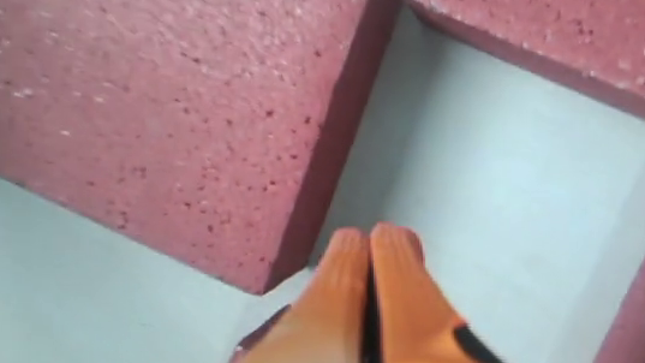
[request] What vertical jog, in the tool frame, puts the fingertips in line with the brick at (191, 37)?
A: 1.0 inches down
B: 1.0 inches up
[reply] B: 1.0 inches up
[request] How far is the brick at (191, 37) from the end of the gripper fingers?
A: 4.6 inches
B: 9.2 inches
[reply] A: 4.6 inches
